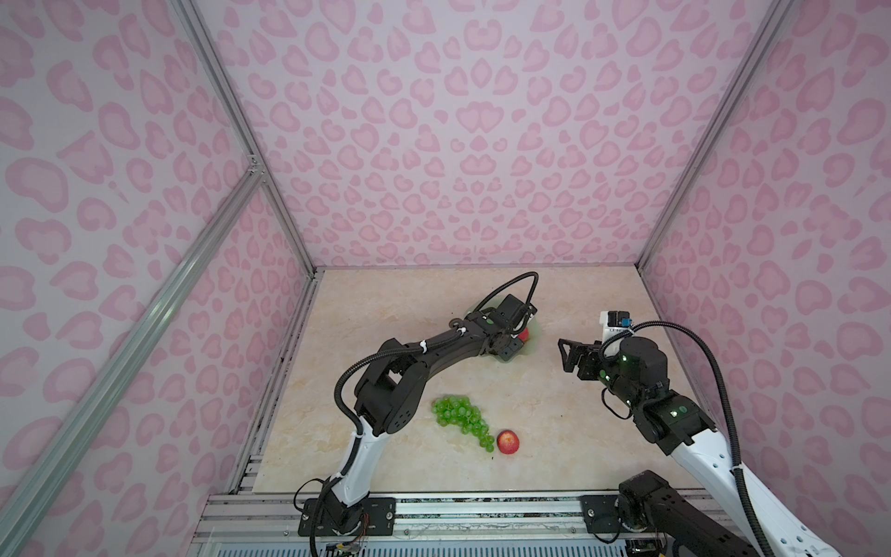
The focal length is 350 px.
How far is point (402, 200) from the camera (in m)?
1.07
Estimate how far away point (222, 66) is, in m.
0.79
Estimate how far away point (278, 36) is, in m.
0.76
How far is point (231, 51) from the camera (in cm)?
76.5
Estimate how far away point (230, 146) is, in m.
0.86
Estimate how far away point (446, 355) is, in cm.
59.9
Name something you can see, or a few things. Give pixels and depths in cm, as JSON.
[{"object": "aluminium base rail", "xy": [221, 518], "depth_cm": 76.7}, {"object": "aluminium diagonal frame bar", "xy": [109, 383], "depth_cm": 52.9}]
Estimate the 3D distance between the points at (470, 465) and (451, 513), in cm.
10.6
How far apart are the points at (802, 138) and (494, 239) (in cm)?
75.5
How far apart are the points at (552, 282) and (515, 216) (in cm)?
26.5
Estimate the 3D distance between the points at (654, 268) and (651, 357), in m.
0.79
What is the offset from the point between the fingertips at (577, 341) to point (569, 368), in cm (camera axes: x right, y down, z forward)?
-4.2, 4.3, -7.5
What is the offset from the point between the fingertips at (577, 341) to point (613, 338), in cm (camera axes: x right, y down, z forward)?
1.9, -2.5, -13.9
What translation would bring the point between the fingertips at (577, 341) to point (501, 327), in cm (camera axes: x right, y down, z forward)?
-17.6, -3.7, -6.5
